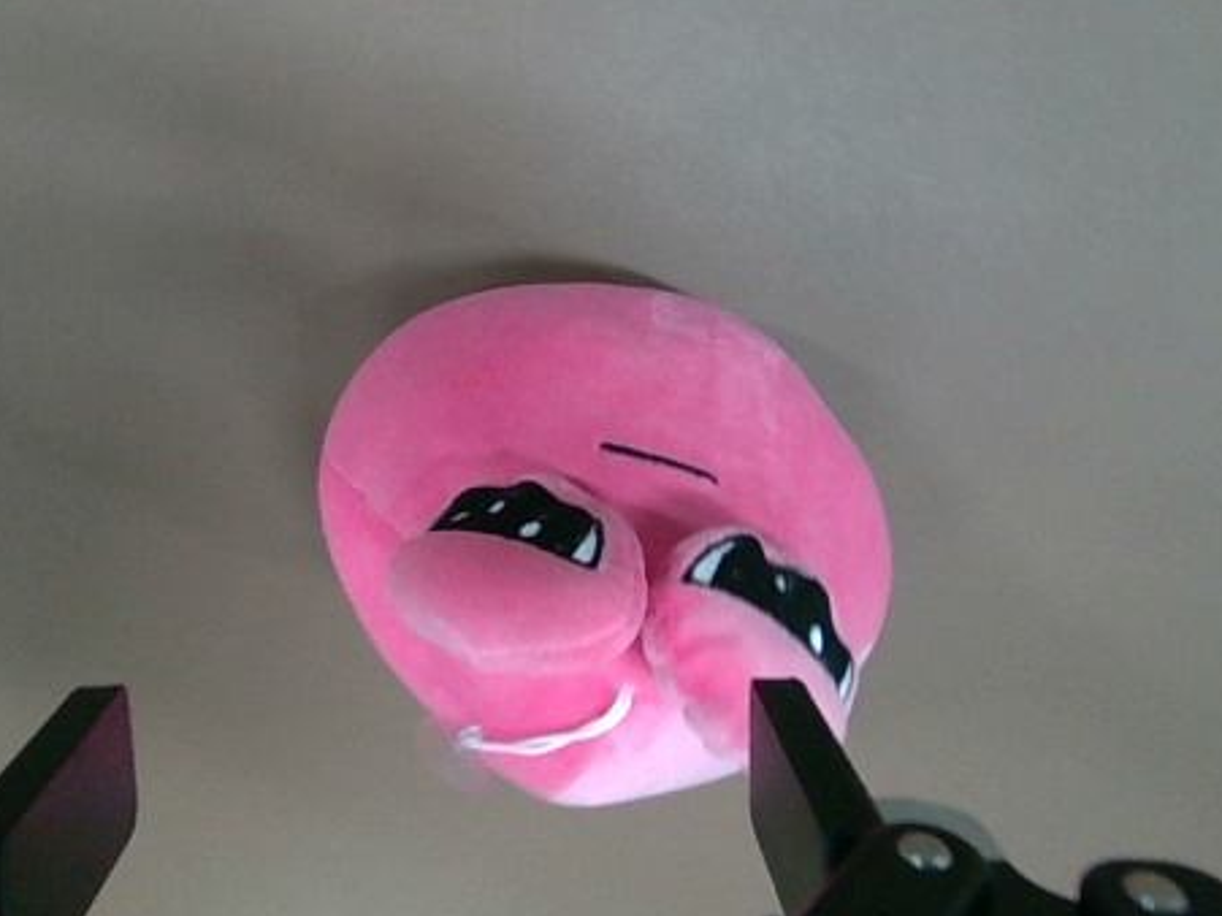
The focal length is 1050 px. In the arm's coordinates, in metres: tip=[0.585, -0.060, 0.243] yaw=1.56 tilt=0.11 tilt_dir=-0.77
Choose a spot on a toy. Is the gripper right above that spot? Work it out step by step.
Toy: at (597, 532)
Where the gripper would land: (493, 479)
Error right in the picture ≈ 0.026 m
Error up in the picture ≈ -0.007 m
Picture right, in the arm's axes = (cos(yaw), sin(yaw)) = (cos(1.56), sin(1.56)) = (0.011, 1.000)
Picture up, in the arm's axes = (-sin(yaw), cos(yaw)) = (-1.000, 0.011)
Move = error right · picture right + error up · picture up = 0.026 · (0.011, 1.000) + (-0.007) · (-1.000, 0.011) = (0.007, 0.026) m
Goal = tip + move = (0.585, -0.060) + (0.007, 0.026) = (0.592, -0.034) m
Distance to move = √(0.007² + 0.026²) = 0.027 m
Lined up (within 0.02 m)? 0.027 ≥ 0.02, so no
